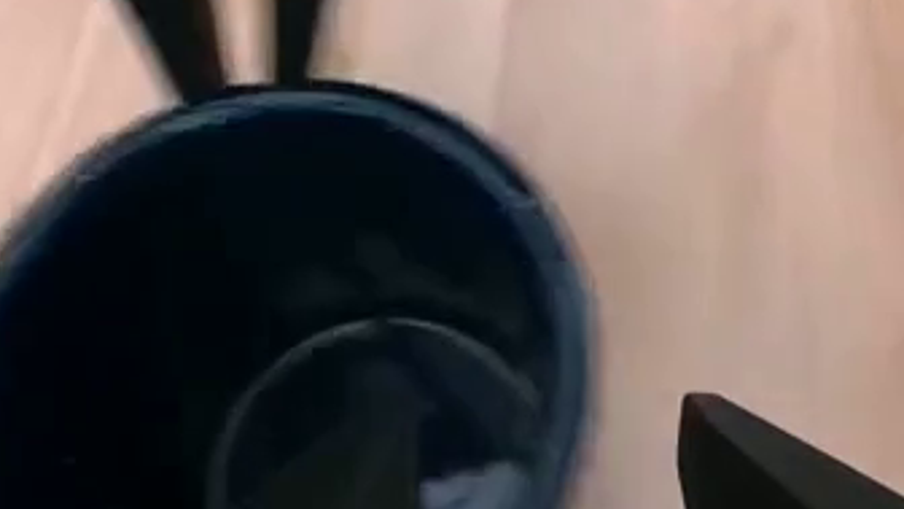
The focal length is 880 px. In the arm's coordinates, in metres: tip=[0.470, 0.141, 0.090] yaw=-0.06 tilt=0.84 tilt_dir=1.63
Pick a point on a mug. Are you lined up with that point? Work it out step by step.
Mug: at (165, 327)
Going straight down, the gripper lands at: (573, 457)
Error right in the picture: about -0.081 m
Error up in the picture: about 0.037 m
Picture right, in the arm's axes = (cos(yaw), sin(yaw)) = (cos(-0.06), sin(-0.06)) = (0.998, -0.060)
Picture up, in the arm's axes = (-sin(yaw), cos(yaw)) = (0.060, 0.998)
Move = error right * picture right + error up * picture up = -0.081 * (0.998, -0.060) + 0.037 * (0.060, 0.998) = (-0.079, 0.042) m
Goal = tip + move = (0.470, 0.141) + (-0.079, 0.042) = (0.391, 0.183) m
Distance to move = sqrt((-0.079)^2 + 0.042^2) = 0.089 m
Lined up (within 0.02 m)? 0.089 >= 0.02, so no
